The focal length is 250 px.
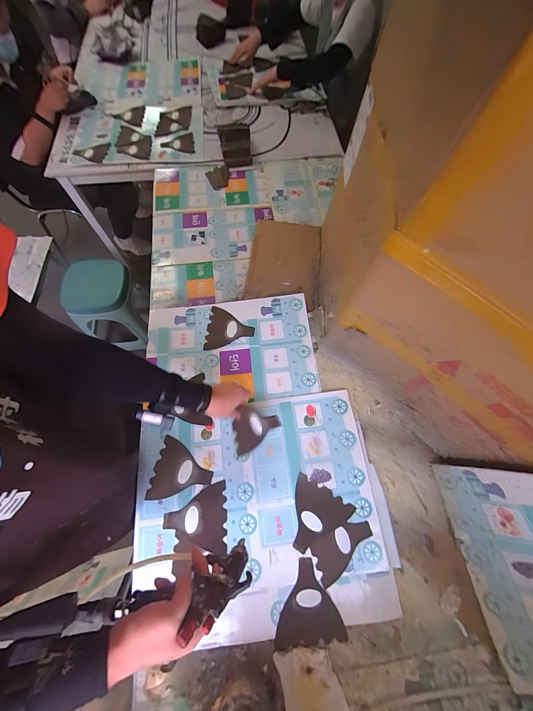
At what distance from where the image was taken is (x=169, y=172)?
98.1 centimetres

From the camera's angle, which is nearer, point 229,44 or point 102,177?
point 102,177

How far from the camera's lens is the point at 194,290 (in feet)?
2.553

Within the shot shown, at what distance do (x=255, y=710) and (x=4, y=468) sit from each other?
1.684 feet

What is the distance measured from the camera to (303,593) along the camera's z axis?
50.7 cm

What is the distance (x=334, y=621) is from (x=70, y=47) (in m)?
2.606

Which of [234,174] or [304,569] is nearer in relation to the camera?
[304,569]

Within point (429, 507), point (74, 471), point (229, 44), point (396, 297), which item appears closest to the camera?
point (74, 471)

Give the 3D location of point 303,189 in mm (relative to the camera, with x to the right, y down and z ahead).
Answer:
(141, -637, 978)

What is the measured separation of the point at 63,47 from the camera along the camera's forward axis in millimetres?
1377

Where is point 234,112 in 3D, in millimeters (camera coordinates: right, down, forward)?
(-144, -1103, 1154)

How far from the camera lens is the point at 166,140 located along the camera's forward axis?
1.035 m

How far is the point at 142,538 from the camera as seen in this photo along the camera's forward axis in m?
0.533

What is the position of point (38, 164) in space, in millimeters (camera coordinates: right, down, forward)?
(-987, -828, 1102)

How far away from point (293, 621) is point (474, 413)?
0.520 m

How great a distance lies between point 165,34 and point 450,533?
2323 millimetres

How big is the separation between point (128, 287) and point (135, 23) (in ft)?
4.695

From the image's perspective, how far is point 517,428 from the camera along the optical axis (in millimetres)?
413

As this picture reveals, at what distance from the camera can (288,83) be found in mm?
1198

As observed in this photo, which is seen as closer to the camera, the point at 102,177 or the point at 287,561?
the point at 287,561

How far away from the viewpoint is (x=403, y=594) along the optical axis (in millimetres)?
506

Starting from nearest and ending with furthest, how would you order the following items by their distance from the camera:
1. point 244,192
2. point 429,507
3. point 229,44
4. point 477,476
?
point 477,476, point 429,507, point 244,192, point 229,44

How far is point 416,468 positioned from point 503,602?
253 millimetres
